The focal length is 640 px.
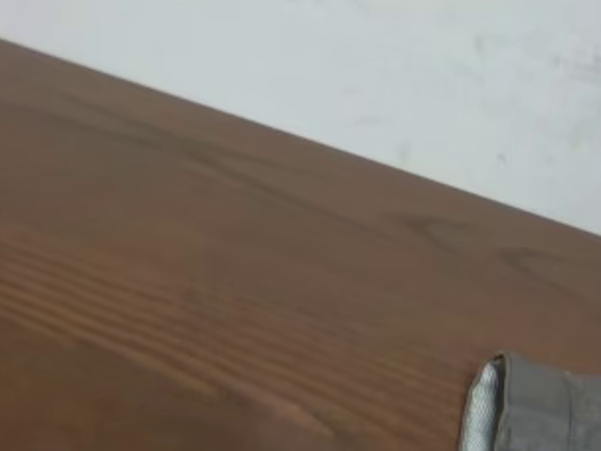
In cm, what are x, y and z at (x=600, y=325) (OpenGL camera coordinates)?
(22.3, -7.4, -45.2)

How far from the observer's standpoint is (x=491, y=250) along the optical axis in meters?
0.513

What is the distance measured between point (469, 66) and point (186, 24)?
263 millimetres

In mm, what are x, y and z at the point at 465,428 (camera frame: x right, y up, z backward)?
(90, -110, -336)

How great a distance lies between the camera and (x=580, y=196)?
57.3 cm

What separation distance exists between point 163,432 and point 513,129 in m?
0.411

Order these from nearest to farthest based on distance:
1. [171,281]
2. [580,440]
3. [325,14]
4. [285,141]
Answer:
[580,440] → [171,281] → [325,14] → [285,141]

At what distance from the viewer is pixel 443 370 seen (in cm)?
37.6

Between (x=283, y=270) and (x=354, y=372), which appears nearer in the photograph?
(x=354, y=372)

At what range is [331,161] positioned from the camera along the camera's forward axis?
1.956 feet

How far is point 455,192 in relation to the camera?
0.593 meters

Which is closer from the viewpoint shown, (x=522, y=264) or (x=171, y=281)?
(x=171, y=281)

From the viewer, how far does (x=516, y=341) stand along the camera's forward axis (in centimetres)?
41.6

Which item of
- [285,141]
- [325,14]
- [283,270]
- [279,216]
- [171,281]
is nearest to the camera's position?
[171,281]

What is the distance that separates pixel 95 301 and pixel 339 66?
0.324 metres

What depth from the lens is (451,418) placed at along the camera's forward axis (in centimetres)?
34.2

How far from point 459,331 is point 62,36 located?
19.13 inches

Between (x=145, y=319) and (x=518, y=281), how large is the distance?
0.280 m

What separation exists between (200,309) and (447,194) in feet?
0.951

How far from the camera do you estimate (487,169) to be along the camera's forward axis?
589 mm

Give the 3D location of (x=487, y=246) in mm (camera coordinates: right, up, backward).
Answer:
(155, -17, -519)

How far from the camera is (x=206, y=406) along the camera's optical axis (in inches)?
12.57

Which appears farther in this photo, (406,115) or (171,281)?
(406,115)
